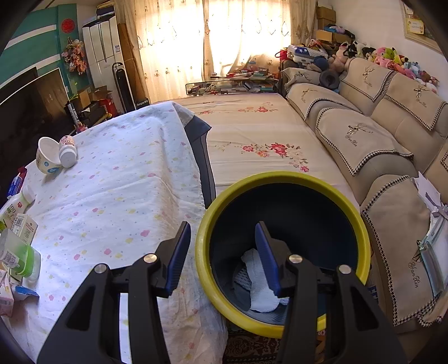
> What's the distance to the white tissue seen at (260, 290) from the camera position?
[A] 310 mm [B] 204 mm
A
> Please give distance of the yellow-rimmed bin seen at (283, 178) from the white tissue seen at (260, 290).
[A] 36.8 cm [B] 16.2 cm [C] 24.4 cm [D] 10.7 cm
C
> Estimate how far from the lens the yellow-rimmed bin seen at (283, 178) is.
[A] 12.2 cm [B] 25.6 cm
B
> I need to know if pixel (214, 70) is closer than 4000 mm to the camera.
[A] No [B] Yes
B
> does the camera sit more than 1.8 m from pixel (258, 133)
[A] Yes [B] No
B
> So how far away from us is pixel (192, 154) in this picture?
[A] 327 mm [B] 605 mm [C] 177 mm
A
